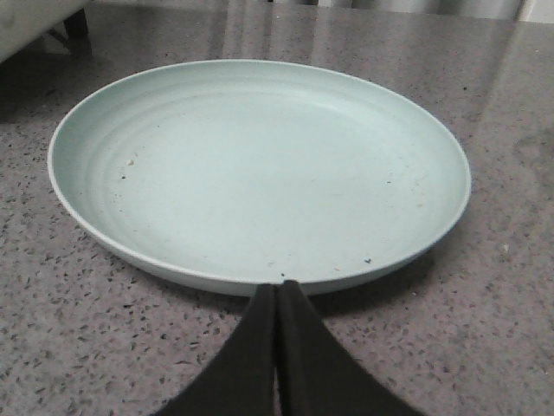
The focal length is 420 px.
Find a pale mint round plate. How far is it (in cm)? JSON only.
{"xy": [229, 177], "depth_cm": 22.8}
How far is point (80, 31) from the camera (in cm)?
38.6
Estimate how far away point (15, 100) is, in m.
0.283
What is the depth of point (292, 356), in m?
0.078
